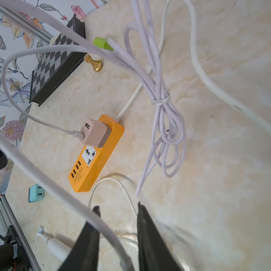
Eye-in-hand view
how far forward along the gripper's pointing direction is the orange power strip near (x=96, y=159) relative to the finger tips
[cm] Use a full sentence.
The along-axis distance from the fingertips to the orange power strip near (x=96, y=159) works out to 17.6 cm.
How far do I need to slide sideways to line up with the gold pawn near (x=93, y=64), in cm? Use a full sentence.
The off-center distance of the gold pawn near (x=93, y=64) from the gripper centerline is 6.5 cm left.
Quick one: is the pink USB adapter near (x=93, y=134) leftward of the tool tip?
yes
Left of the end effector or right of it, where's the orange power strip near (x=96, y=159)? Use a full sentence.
The lateral correction needed for the orange power strip near (x=96, y=159) is to the left.
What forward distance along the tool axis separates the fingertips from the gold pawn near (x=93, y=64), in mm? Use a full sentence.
Looking down the gripper's axis, the fingertips are behind the gold pawn near (x=93, y=64) by 353 mm.
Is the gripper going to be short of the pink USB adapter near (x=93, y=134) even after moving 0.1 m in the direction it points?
yes
